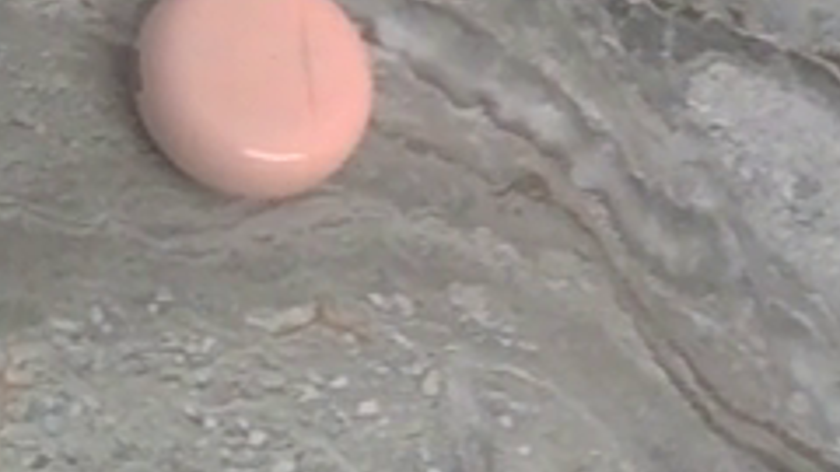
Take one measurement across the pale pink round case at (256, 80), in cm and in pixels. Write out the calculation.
Real size: about 4.8 cm
Endpoints: (138, 80), (372, 80)
Apparent size = 372 - 138 = 234 px
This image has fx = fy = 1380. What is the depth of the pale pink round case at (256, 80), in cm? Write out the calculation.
Depth = focal length * real size / apparent size = 1380 * 4.8 / 234 = 28.3 cm
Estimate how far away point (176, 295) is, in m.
0.266
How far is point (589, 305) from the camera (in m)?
0.307
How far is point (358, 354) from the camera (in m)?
0.277
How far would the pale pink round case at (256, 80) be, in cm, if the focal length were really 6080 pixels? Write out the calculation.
Depth = focal length * real size / apparent size = 6080 * 4.8 / 234 = 124.7 cm
